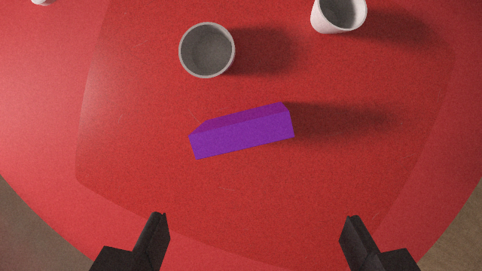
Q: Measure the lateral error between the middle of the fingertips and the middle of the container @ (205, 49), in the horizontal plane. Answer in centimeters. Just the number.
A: 11.6
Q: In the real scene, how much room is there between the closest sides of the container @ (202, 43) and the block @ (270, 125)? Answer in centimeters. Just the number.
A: 4.2
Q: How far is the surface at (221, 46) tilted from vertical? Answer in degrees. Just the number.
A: 90
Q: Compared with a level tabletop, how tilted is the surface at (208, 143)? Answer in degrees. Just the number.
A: 0
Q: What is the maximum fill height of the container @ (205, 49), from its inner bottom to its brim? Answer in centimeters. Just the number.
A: 3.0
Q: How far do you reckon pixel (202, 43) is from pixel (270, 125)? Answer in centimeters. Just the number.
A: 12.1
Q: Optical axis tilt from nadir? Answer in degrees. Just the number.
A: 15
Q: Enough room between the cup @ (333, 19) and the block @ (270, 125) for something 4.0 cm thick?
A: Yes
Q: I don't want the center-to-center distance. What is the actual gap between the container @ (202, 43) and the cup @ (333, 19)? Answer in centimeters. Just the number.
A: 7.8
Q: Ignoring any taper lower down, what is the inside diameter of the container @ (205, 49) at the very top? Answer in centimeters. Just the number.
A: 4.9
